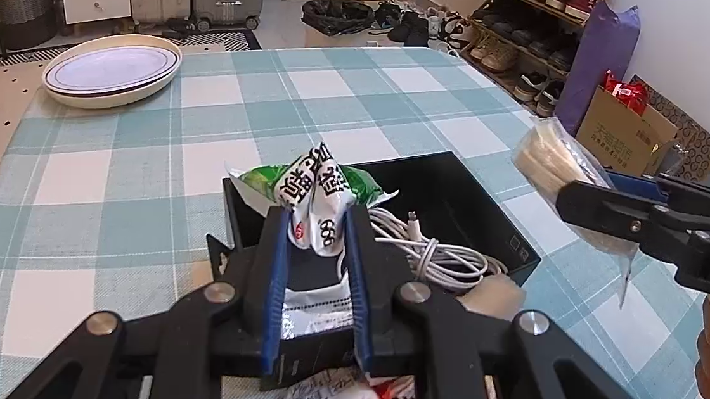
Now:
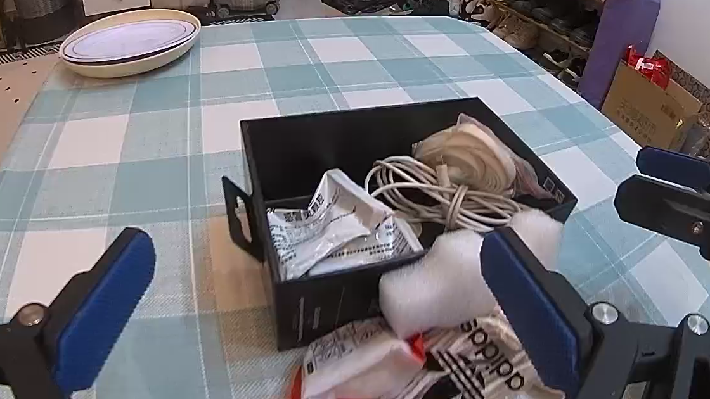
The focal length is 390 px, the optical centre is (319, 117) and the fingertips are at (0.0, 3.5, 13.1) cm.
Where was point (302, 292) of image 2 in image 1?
[284, 349]
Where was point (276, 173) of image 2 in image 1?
[255, 220]
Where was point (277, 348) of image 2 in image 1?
[259, 389]
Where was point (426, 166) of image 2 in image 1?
[400, 220]
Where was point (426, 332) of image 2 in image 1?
[394, 380]
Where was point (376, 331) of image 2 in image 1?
[349, 381]
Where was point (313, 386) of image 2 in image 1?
out of view
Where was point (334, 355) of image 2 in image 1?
out of view
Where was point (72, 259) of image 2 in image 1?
[64, 301]
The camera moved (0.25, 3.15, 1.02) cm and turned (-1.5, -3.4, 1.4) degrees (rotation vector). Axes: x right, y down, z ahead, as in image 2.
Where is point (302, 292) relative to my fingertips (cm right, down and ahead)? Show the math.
Match in image 1: (284, 349)
Lens distortion: too large to triangulate
Depth ≈ 15.1 cm
Right of the camera ≈ -0.7 cm
Down from the camera ≈ 7.3 cm
Offset = (right, down, depth) - fingertips = (-0.7, 7.3, 15.1) - (0.0, 3.5, 13.1) = (-0.7, 3.8, 2.0) cm
Between the fingers? no
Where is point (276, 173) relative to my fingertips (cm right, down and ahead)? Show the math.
Match in image 1: (255, 220)
Lens distortion: too large to triangulate
Depth ≈ 26.1 cm
Right of the camera = (x - centre x) × depth / focal length = (276 - 319) × 26.1 / 390 = -2.9 cm
Down from the camera = (y - centre y) × depth / focal length = (173 - 117) × 26.1 / 390 = 3.7 cm
Offset = (right, down, depth) - fingertips = (-2.9, 3.7, 26.1) - (0.0, 3.5, 13.1) = (-2.9, 0.2, 13.0) cm
Between the fingers? no
